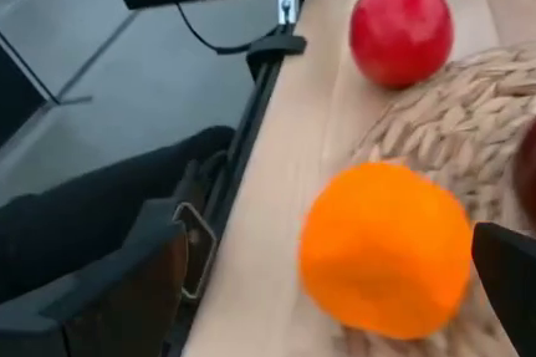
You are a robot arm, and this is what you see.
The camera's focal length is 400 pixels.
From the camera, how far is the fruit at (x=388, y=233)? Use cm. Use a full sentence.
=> Along the camera's viewing axis, the fruit at (x=388, y=233) is 14.5 cm out.
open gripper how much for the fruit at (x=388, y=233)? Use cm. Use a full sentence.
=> The fruit at (x=388, y=233) is approximately 6.5 cm in width.
